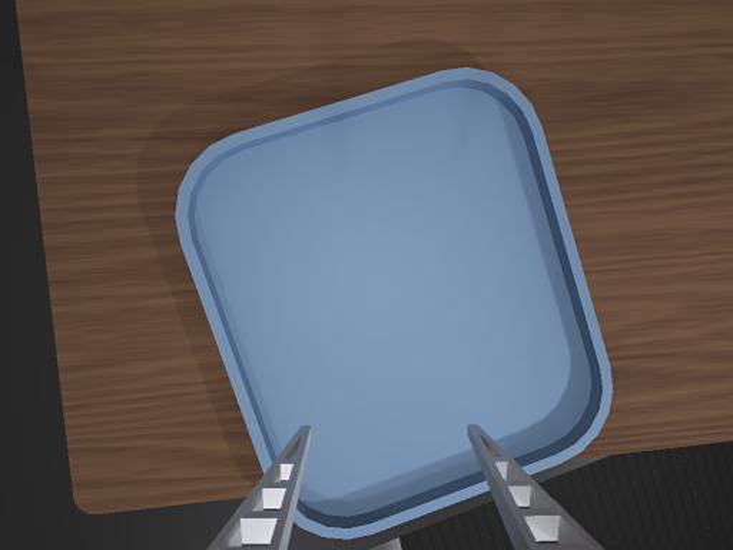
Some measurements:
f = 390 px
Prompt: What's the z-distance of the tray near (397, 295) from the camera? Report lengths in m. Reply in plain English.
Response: The estimated depth of the tray near (397, 295) from the camera is 0.283 metres.

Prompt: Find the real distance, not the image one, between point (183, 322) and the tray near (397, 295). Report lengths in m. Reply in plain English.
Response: The distance from point (183, 322) to the tray near (397, 295) is 0.152 metres.

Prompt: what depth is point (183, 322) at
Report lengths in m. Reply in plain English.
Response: Along the camera's viewing axis, point (183, 322) is 0.275 metres out.

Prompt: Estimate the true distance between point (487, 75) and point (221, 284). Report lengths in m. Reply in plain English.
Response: Between point (487, 75) and point (221, 284), the distance is 0.233 metres.

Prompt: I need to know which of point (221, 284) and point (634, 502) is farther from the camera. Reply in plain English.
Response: As for point (221, 284) and point (634, 502), the farther away is point (634, 502).

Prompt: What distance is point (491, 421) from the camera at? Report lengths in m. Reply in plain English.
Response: Seen from the camera, point (491, 421) lies at a depth of 0.293 metres.

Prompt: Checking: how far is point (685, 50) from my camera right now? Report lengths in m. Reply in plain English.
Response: Seen from the camera, point (685, 50) lies at a depth of 0.294 metres.

